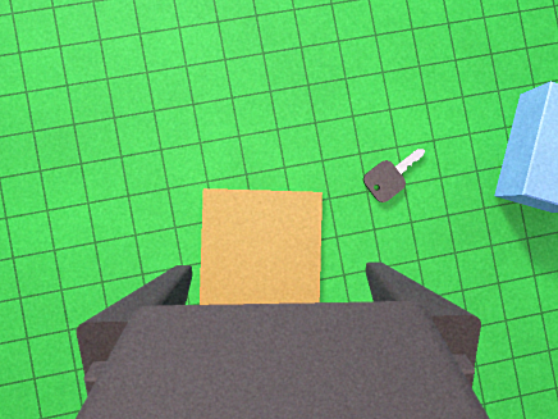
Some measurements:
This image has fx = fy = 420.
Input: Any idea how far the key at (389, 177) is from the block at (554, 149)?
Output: 4 in
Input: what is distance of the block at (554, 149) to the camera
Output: 10 in
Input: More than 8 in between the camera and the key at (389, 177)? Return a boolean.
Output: true
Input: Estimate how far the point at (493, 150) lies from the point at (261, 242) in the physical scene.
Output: 6 in
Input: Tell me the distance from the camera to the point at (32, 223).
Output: 10 in
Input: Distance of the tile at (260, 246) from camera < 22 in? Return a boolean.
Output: true
